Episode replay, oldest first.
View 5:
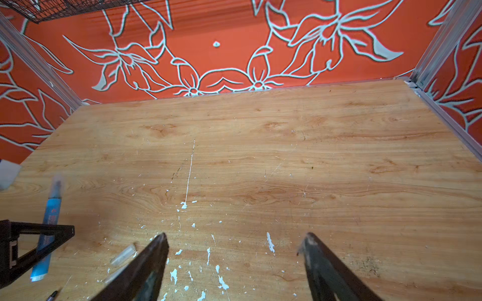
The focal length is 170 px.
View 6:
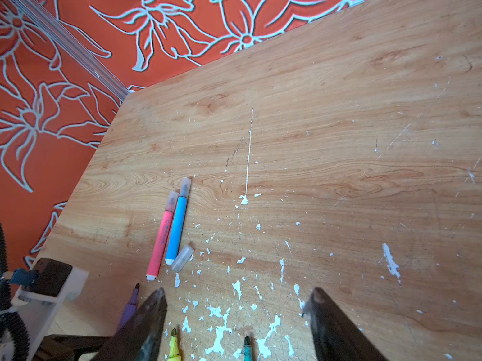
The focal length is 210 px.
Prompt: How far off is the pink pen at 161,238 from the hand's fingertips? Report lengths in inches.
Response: 10.5

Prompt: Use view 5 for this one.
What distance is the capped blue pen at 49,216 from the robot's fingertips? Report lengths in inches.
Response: 12.3

